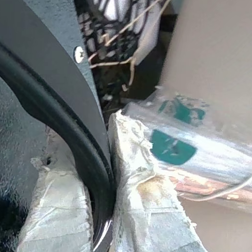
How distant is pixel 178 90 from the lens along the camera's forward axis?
0.720m

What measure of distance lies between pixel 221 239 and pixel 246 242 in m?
0.041

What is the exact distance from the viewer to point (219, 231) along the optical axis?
2.034 ft

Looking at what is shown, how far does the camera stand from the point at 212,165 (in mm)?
573

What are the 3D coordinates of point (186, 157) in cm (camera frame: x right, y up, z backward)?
(10.0, -5.5, -56.6)

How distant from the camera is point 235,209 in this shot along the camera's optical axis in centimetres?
61.9

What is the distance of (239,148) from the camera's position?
0.594 metres

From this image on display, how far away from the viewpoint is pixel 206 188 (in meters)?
0.580

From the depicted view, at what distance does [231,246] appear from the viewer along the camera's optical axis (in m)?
0.608

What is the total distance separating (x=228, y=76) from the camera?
27.24 inches

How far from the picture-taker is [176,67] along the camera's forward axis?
72.9cm

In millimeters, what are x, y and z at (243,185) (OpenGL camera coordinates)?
(195, -102, -574)

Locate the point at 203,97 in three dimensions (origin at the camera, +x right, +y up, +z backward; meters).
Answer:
(0.156, 0.059, -0.701)

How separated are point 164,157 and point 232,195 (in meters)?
0.142
